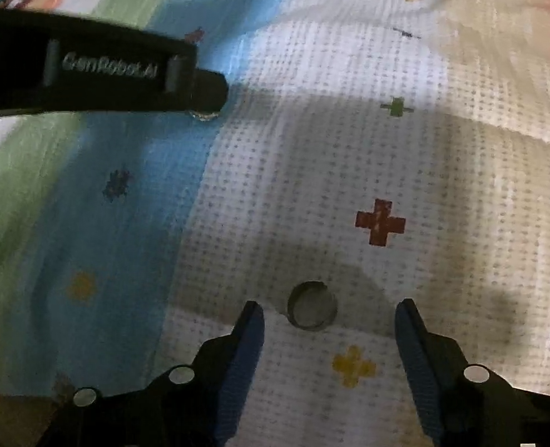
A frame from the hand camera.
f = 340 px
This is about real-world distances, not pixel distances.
I'm wondering how far pixel 185,182 is from pixel 92,259.
Answer: About 6.7 cm
I'm wondering how far pixel 177,140 is from pixel 468,411.
Answer: About 17.3 cm
I'm wondering how far pixel 338,104 is from pixel 352,263.
Answer: About 7.8 cm
Depth order question: does pixel 92,259 come after pixel 468,411 going away from the camera?
Answer: Yes
i need the depth for pixel 222,234
Answer: About 15.0 cm
is pixel 185,182 nearer to camera compared to pixel 352,263
Answer: No
